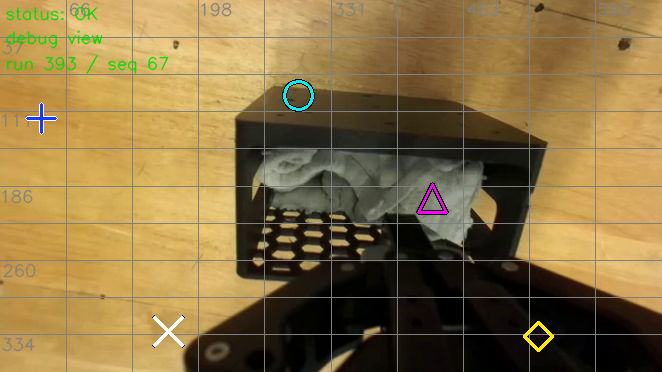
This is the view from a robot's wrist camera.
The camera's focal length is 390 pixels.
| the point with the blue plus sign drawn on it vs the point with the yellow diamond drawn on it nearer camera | The point with the yellow diamond drawn on it |
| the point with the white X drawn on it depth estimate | 36.1 cm |
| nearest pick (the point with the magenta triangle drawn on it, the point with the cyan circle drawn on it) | The point with the magenta triangle drawn on it |
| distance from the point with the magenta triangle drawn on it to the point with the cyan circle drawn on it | 10.3 cm |
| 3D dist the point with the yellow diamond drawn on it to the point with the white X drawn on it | 35.5 cm |
